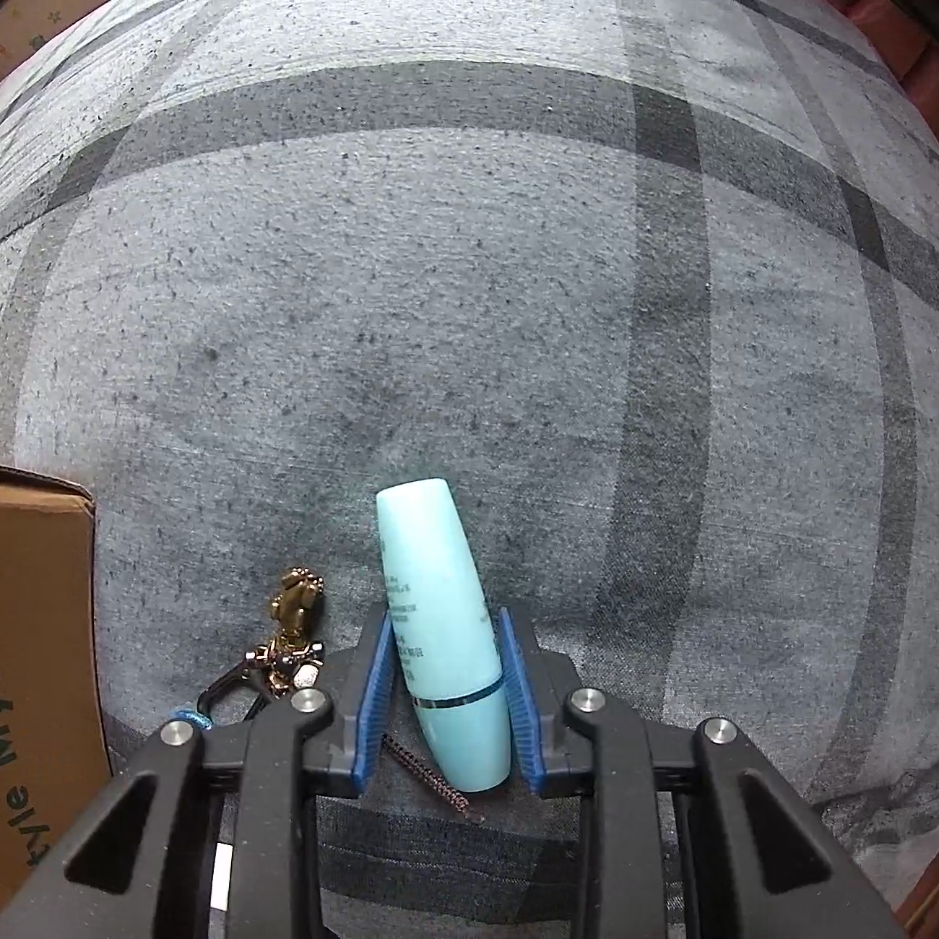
The pale turquoise bottle lies at roughly 10 cm from the camera.
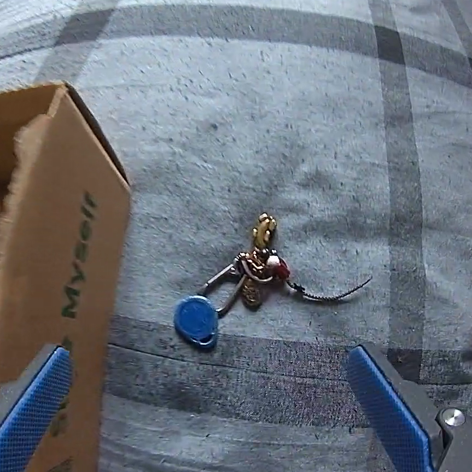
The blue tag lies at roughly 20 cm from the camera.
